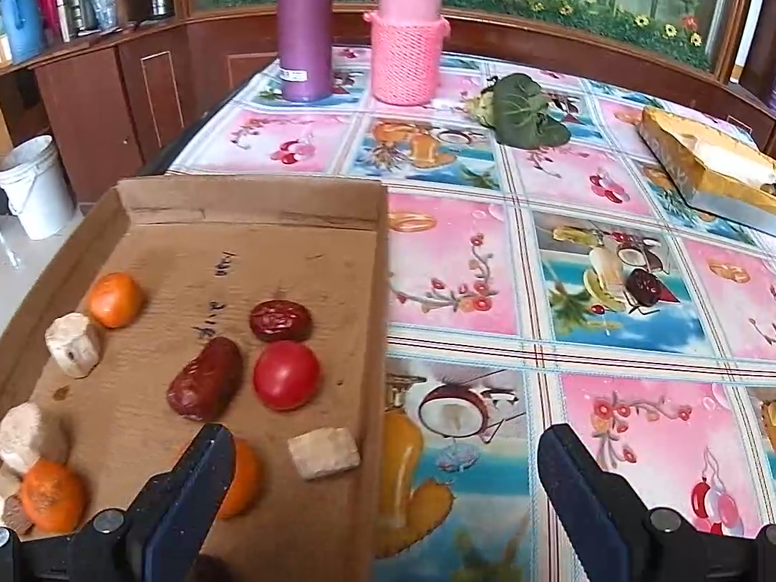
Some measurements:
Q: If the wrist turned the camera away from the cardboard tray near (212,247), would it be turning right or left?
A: Right.
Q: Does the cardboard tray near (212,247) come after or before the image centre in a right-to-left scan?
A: After.
